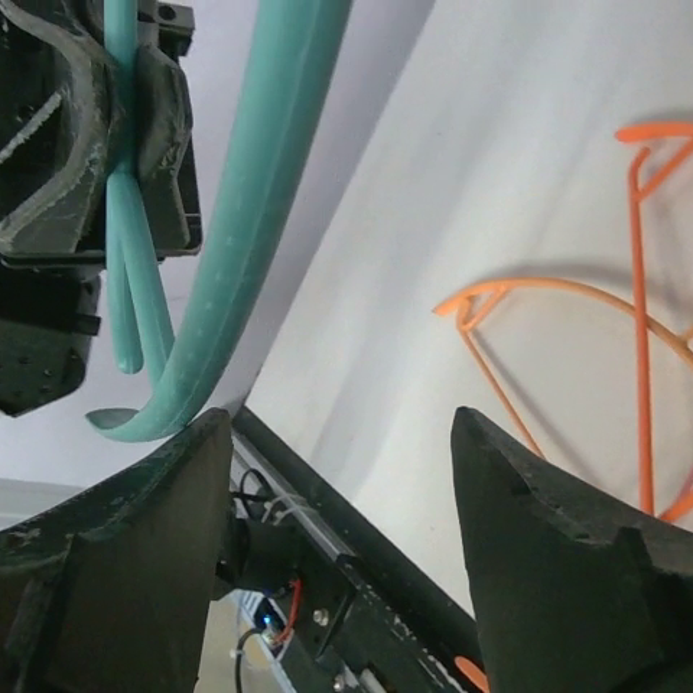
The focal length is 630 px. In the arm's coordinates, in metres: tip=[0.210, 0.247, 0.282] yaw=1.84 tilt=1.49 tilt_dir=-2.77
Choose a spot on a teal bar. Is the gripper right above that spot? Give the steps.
Teal bar: pixel (299, 28)
Where the gripper would land: (342, 417)
Offset right in the picture: about 0.075 m, ignoring height (the point only appears left of the landing spot because of the viewpoint)
Offset up in the picture: about -0.004 m
Picture right, in the arm's axes = (cos(yaw), sin(yaw)) = (cos(1.84), sin(1.84)) = (-0.266, 0.964)
Picture up, in the arm's axes = (-sin(yaw), cos(yaw)) = (-0.964, -0.266)
Move = offset right * picture right + offset up * picture up = 0.075 * (-0.266, 0.964) + (-0.004) * (-0.964, -0.266) = (-0.016, 0.073) m
Goal = tip + move = (0.210, 0.247) + (-0.016, 0.073) = (0.194, 0.320) m
Length of the move = sqrt((-0.016)^2 + 0.073^2) = 0.075 m
Lined up (within 0.02 m)? 0.075 >= 0.02, so no
